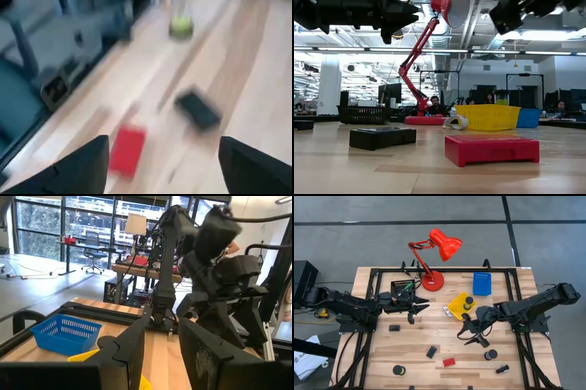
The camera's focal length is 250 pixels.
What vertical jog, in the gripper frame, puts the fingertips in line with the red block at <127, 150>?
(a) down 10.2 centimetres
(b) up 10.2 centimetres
a
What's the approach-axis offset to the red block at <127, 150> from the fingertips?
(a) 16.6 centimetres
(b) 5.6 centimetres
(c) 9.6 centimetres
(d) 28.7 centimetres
a
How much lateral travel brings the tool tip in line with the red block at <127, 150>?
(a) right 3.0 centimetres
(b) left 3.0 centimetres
b
